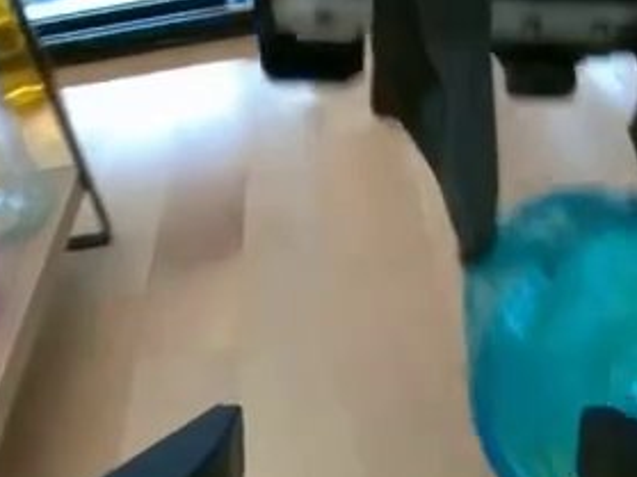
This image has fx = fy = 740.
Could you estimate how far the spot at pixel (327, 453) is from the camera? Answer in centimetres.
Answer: Around 26.8 centimetres
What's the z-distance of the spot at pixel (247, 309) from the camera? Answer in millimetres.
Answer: Around 340 millimetres
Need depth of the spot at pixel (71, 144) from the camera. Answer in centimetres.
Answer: Around 37.0 centimetres
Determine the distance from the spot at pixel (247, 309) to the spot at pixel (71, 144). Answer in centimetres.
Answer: Around 12.1 centimetres
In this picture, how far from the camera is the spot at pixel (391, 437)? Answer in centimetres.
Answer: Around 26.9 centimetres
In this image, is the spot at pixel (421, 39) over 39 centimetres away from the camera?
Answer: No
